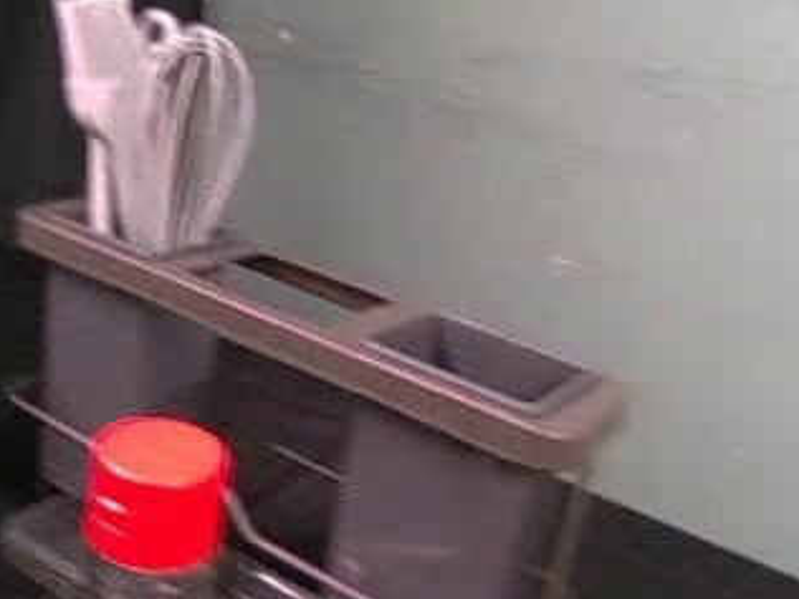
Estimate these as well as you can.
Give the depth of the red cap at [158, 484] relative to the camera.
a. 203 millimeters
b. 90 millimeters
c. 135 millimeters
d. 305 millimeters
a
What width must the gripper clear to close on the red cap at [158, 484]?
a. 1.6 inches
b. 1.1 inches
b
